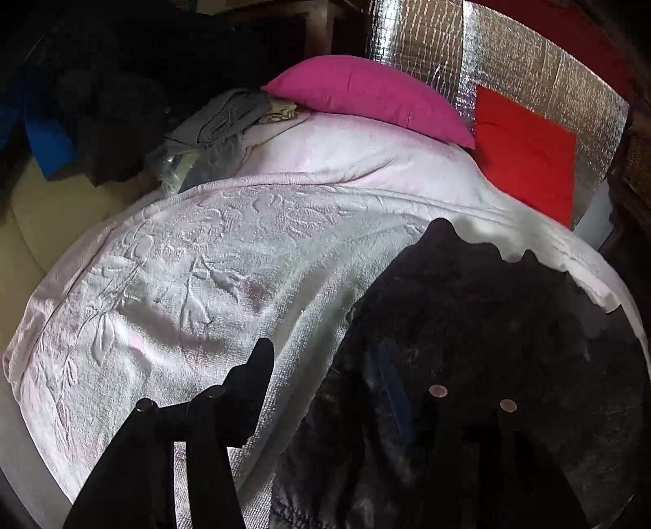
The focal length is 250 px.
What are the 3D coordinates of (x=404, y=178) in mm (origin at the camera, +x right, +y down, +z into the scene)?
(136, -172, 385)

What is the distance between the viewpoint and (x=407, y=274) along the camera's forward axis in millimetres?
186

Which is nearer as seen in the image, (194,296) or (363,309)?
(363,309)

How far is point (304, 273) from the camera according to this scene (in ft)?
0.763

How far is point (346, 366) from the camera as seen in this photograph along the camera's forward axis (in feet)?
0.438

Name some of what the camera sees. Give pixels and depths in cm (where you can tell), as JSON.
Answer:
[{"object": "black garment", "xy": [480, 346], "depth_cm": 14.4}, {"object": "pale pink bedspread", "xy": [203, 265], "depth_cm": 24.5}, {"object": "pink pillow", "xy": [366, 101], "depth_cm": 35.1}, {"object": "red cushion", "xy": [529, 154]}, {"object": "silver foil panel", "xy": [508, 61]}]

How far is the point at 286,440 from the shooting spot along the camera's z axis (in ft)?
0.454

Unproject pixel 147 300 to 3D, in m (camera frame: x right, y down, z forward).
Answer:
(-0.184, 0.022, 0.213)

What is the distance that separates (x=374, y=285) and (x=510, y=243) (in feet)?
0.951

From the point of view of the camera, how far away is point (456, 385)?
0.125 m

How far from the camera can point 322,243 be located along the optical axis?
26.9 cm

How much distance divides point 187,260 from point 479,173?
1.786 ft

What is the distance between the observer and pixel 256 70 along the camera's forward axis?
364 mm

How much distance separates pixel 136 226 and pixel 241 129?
0.254 meters

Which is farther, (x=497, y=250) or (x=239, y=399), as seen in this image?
(x=497, y=250)

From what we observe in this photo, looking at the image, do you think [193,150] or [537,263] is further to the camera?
[193,150]

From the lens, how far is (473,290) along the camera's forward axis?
0.180 m

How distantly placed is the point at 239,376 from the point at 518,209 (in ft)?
1.875
